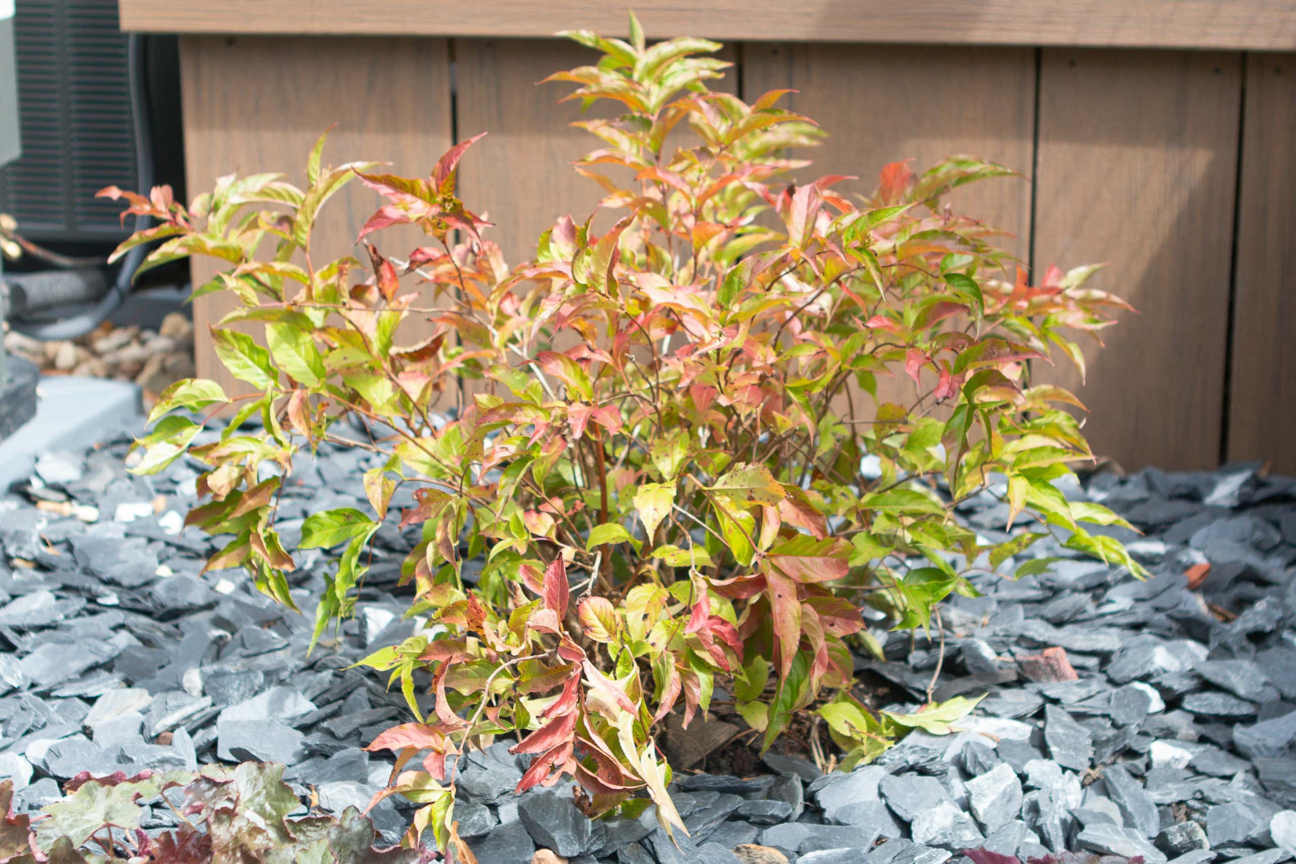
> longest dimension the slate rock fragment at (1133,802)
[A] 2.0 inches [B] 1.3 inches [C] 0.8 inches
A
> Depth reading at the black hose?
[A] 79.3 inches [B] 41.9 inches [C] 22.1 inches
A
> Which is closer: the green leaf at (93,811), the slate rock fragment at (1133,802)?
[A] the green leaf [B] the slate rock fragment
A
> What is the true 3D distance from the black hose at (142,221) to the green leaf at (93,811)?
[A] 48.6 inches [B] 11.8 inches [C] 23.9 inches [D] 98.6 inches
A
> How far does the pink-tinged leaf at (784,618) lie from the point of view of this shot?
[A] 36.7 inches [B] 22.5 inches
A
> Could you tell me the width of the vertical wood plank at (1147,236)?
[A] 11.7 inches [B] 2.6 inches [C] 7.1 inches [D] 4.3 inches
C
